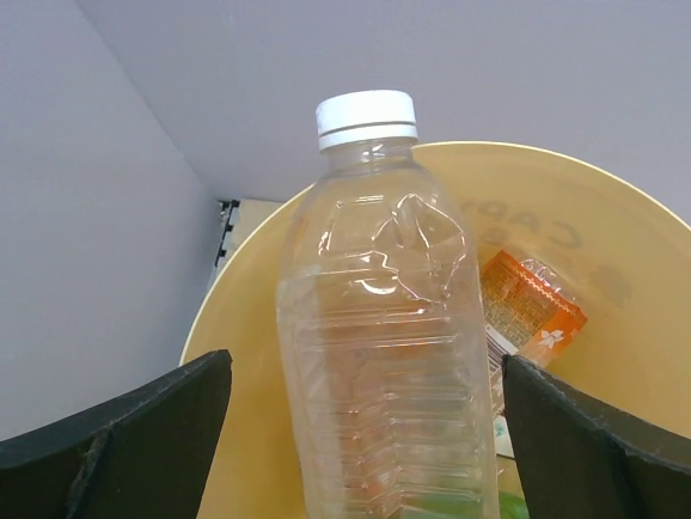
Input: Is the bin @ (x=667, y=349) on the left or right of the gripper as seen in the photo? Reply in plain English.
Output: From what I can see, right.
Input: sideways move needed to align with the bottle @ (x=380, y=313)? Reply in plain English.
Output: 0.5 cm to the right.
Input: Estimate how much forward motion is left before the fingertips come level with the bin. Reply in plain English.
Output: 4.8 cm ahead.
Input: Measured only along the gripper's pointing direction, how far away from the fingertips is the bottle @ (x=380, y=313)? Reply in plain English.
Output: 2.1 cm along the approach axis.
